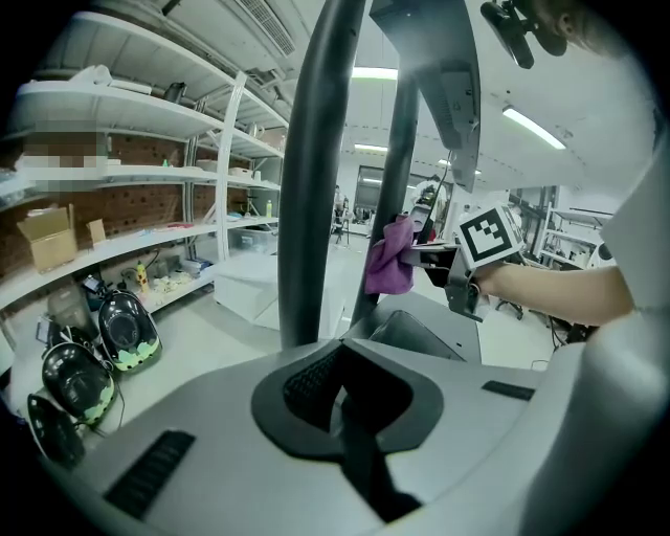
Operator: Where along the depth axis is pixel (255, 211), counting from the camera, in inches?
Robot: 84.2 in
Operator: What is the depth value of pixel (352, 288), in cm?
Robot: 175.3 cm
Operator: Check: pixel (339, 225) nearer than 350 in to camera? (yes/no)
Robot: Yes
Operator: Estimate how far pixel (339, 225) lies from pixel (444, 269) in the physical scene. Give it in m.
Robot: 4.011 m
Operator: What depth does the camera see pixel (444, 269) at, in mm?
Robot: 230 mm
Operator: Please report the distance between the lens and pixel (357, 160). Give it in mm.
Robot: 5116 mm
